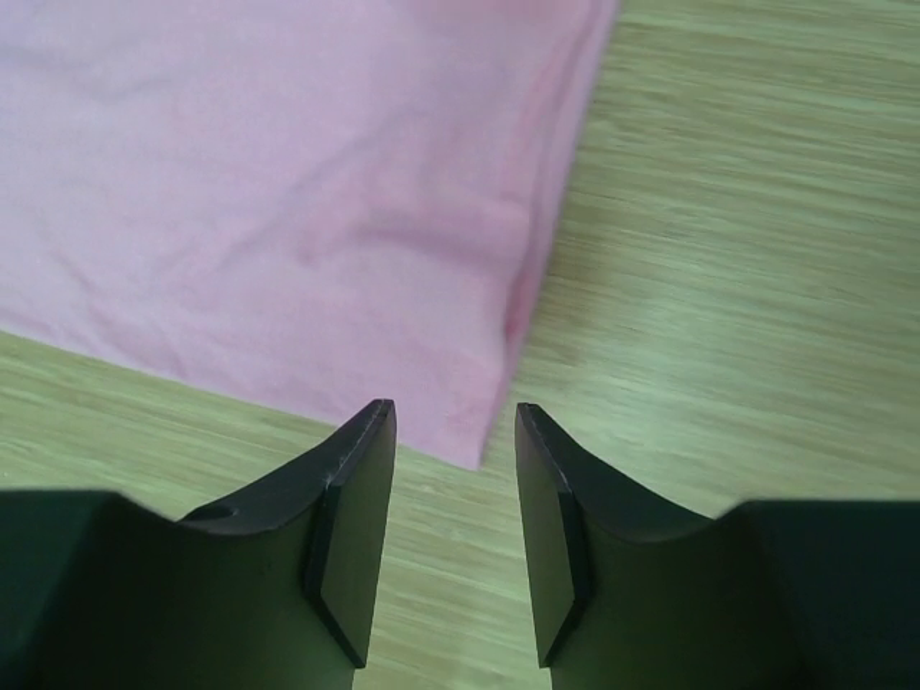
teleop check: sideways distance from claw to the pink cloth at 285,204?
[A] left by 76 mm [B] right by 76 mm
[A] left by 76 mm
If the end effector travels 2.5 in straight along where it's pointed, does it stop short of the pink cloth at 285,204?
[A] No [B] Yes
[B] Yes
